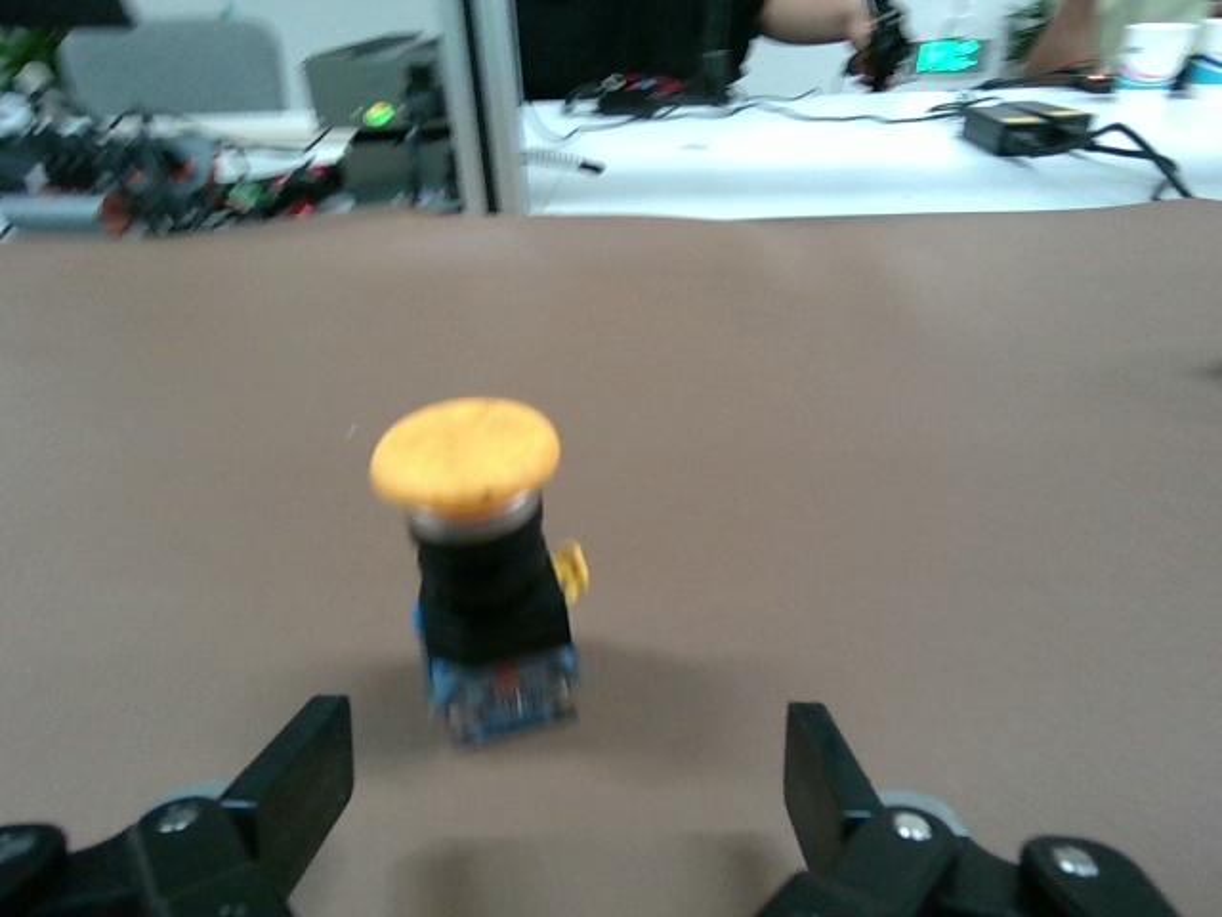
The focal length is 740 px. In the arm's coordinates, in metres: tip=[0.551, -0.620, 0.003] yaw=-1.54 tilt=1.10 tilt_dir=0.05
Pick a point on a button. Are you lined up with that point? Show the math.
Button: at (478, 575)
Spot straight below the gripper: (573, 769)
Offset right in the image ≈ -0.017 m
Offset up in the image ≈ 0.017 m
Image right, in the arm's axes = (cos(yaw), sin(yaw)) = (cos(-1.54), sin(-1.54)) = (0.031, -1.000)
Image up, in the arm's axes = (-sin(yaw), cos(yaw)) = (1.000, 0.031)
Move = offset right × image right + offset up × image up = -0.017 × (0.031, -1.000) + 0.017 × (1.000, 0.031) = (0.016, 0.018) m
Target = tip + move = (0.551, -0.620) + (0.016, 0.018) = (0.567, -0.602) m
Length of the move = √(0.016² + 0.018²) = 0.024 m
Lined up (within 0.02 m)? 0.024 ≥ 0.02, so no
